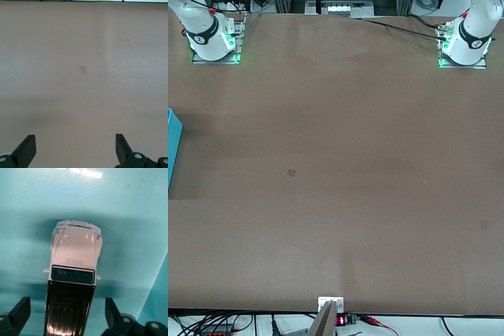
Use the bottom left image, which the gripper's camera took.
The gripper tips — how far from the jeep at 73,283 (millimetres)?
56 mm.
